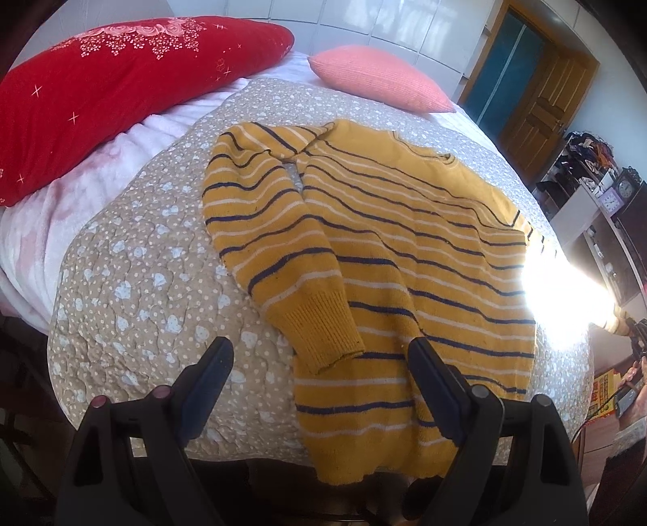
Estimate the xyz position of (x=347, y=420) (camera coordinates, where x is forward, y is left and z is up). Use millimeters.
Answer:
(149, -19, -103)

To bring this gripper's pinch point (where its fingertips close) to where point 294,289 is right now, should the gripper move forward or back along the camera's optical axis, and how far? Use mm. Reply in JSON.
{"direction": "forward", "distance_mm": 26}

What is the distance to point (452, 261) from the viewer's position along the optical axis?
9.44 inches

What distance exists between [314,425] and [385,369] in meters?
0.064

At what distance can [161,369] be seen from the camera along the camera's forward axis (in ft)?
0.518

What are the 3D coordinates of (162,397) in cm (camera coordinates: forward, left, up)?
(6.2, 5.2, -4.1)

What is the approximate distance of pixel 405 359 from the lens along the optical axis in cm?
16.9

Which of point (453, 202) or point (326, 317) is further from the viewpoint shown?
point (453, 202)

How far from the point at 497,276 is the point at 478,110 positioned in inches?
125.59

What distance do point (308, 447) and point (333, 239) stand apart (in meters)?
0.168

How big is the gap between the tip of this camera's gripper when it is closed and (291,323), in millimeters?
27

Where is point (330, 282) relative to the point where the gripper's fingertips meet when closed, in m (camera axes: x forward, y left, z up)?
(0.027, -0.006, 0.028)

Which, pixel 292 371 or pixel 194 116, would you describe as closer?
pixel 292 371

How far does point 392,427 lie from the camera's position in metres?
0.152

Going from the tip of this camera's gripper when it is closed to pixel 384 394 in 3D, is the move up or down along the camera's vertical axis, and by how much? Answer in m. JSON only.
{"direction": "down", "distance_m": 0.053}

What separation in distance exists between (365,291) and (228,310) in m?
0.104

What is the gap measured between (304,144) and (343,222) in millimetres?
128

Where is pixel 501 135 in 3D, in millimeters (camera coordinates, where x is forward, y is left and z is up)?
(2175, -2294, 1721)

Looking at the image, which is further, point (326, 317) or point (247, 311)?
point (247, 311)

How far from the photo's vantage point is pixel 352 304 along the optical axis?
184 mm

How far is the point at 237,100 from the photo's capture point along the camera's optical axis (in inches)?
15.55

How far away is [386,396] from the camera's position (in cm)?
15.8

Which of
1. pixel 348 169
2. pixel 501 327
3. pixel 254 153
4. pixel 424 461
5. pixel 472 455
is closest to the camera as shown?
pixel 472 455

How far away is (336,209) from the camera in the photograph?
0.238 meters

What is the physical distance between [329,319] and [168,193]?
0.218 meters

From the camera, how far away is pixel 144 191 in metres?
0.217

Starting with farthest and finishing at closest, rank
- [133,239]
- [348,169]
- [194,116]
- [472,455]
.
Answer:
[194,116]
[348,169]
[133,239]
[472,455]
